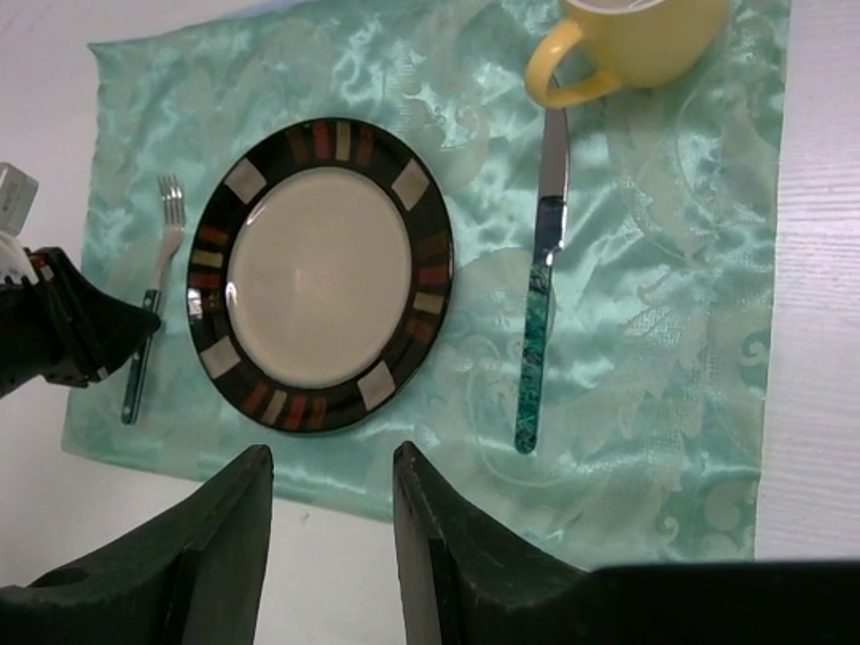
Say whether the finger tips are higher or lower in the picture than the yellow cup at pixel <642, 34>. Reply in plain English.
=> The finger tips are lower in the picture.
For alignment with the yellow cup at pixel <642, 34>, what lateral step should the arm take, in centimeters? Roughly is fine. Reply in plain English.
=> The lateral move that lines the hand up with the yellow cup at pixel <642, 34> is 14 cm right.
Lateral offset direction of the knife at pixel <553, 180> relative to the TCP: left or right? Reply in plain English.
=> The lateral correction needed for the knife at pixel <553, 180> is to the right.
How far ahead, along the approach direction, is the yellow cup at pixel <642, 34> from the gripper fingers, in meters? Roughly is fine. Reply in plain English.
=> The approach depth from the fingertips to the yellow cup at pixel <642, 34> is about 0.23 m.
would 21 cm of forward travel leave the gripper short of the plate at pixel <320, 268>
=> yes
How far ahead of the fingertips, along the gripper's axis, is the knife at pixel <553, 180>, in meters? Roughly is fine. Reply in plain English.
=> The fingertips would draw even with the knife at pixel <553, 180> after a forward move of 0.25 m.
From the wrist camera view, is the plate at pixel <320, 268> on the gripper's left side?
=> yes
